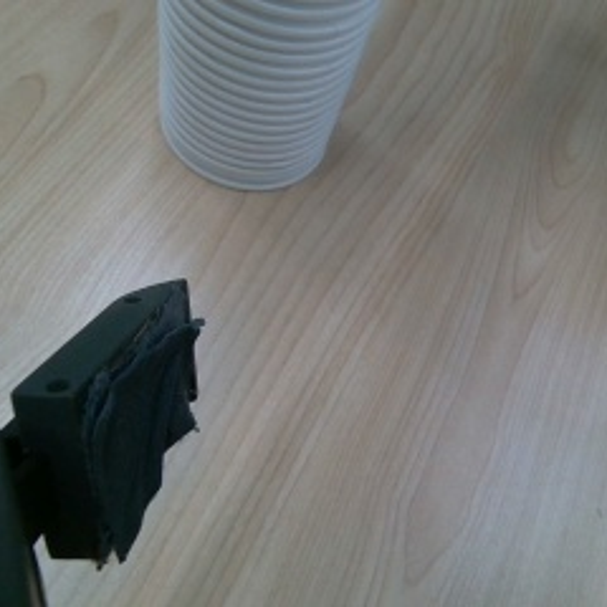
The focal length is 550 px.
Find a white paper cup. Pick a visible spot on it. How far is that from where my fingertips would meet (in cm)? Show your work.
Where the fingertips would meet: pixel (400, 339), depth ≈ 11.4 cm
White paper cup: pixel (259, 56), depth ≈ 17.0 cm
Ahead = object depth - fingertip depth = 17.0 - 11.4 = 5.6 cm
Right of the fingertips ≈ -3.9 cm
Down from the fingertips ≈ -8.4 cm
Total distance = √(ahead² + right² + down²) = √(5.6² + (-3.9)² + (-8.4)²) = 10.8 cm
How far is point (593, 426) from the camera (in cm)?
23.3
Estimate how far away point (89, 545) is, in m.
0.070
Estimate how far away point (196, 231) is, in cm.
21.7
